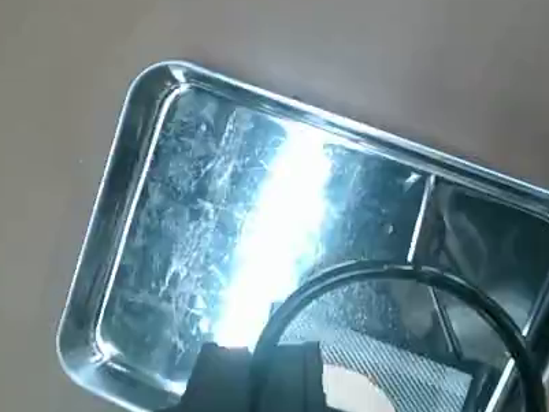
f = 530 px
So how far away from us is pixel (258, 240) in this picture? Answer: About 31.1cm from the camera.
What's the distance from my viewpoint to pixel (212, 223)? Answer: That's 31.7cm.
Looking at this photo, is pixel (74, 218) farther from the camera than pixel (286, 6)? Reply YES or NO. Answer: YES
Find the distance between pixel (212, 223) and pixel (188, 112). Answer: Just about 6.7cm.
